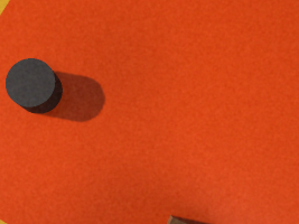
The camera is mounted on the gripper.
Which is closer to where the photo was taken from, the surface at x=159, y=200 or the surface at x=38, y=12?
the surface at x=159, y=200

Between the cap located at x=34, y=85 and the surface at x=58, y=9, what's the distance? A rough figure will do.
5 centimeters

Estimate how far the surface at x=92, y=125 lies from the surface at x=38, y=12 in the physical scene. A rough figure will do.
7 centimeters

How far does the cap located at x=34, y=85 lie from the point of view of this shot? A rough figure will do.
19 centimeters

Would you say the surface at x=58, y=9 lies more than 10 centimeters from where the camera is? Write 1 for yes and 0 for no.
1

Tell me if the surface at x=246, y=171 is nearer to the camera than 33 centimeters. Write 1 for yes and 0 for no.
1

